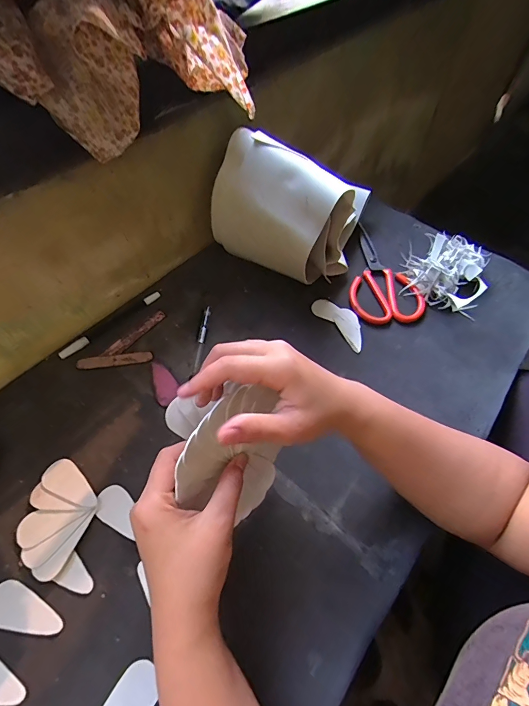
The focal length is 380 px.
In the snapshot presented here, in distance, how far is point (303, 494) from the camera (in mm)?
377

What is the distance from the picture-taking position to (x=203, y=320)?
49.5cm

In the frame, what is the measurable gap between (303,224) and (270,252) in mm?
75

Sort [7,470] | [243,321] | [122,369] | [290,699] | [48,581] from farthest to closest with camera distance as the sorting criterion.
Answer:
[243,321], [122,369], [7,470], [48,581], [290,699]

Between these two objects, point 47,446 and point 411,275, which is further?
point 411,275

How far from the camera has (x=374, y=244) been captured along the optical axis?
1.935 feet

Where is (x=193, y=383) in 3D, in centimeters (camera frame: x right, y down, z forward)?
(-5.0, 2.2, 26.4)

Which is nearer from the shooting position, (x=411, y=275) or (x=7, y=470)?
(x=7, y=470)

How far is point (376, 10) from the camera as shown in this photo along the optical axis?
60.4 centimetres

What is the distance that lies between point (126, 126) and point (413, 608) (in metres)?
0.634

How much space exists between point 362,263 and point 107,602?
516 mm

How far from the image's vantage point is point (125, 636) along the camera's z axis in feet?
1.020

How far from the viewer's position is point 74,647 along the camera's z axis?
1.008 ft

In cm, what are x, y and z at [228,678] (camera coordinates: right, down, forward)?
(-2.3, 20.8, 24.0)

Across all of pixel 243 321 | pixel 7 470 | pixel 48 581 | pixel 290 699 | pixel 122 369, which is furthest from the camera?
pixel 243 321

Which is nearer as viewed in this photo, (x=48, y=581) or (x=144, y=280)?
(x=48, y=581)

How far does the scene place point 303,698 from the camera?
286 millimetres

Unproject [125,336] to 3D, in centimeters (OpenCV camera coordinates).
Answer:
(-18.0, -2.1, 48.3)

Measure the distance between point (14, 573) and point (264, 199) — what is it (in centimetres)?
46.1

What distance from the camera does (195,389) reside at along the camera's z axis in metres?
0.263

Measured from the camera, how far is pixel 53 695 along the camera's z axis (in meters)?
0.290

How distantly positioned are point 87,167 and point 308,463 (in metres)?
0.376

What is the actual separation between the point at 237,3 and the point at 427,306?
0.434 metres
